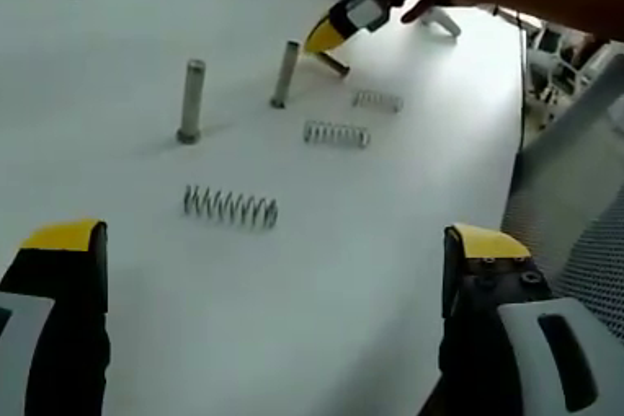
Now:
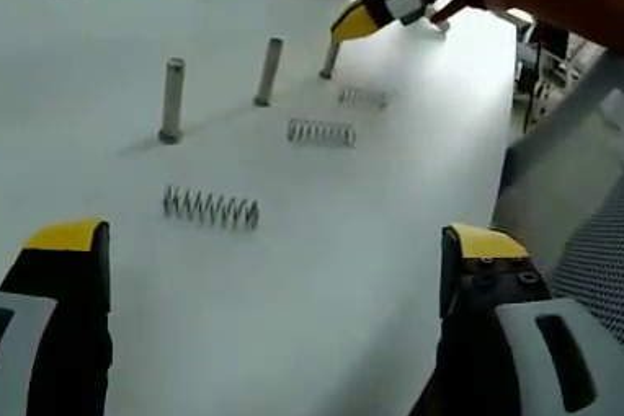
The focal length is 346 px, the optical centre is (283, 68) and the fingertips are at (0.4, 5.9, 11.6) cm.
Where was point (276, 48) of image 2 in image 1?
[293, 51]
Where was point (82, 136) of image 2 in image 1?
[98, 135]
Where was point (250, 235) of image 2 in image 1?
[266, 234]
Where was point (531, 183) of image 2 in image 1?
[540, 188]
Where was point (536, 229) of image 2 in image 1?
[544, 233]
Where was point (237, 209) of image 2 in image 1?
[256, 207]
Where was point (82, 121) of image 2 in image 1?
[98, 121]
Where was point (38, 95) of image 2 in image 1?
[52, 94]
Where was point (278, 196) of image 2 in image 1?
[294, 196]
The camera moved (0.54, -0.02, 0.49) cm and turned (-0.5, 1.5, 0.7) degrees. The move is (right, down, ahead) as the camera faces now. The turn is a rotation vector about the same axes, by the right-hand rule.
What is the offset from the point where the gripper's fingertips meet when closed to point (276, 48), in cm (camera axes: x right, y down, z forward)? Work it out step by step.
In image 1: (293, 51)
Lens distortion: small
Corrected for the turn = (293, 51) rotated by (0.5, -1.5, -0.7) degrees = (284, 48)
Shift in x = 284 - 276 = 8 px, too small to triangulate
Estimated depth ≈ 27.5 cm
Right of the camera = (x - centre x) · depth / focal length = (276 - 283) · 27.5 / 346 = -0.6 cm
Down from the camera = (y - centre y) · depth / focal length = (48 - 68) · 27.5 / 346 = -1.6 cm
From the fingertips = (right, down, depth) - fingertips = (-0.6, -1.6, 27.5) - (0.4, 5.9, 11.6) = (-1.0, -7.5, 15.9) cm
Between the fingers? no
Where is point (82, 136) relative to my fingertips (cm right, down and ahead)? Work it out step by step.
In image 1: (98, 135)
Lens distortion: too large to triangulate
Estimated depth ≈ 20.4 cm
Right of the camera ≈ -13.6 cm
Down from the camera ≈ 4.6 cm
From the fingertips = (right, down, depth) - fingertips = (-13.6, 4.6, 20.4) - (0.4, 5.9, 11.6) = (-14.0, -1.3, 8.8) cm
Between the fingers? no
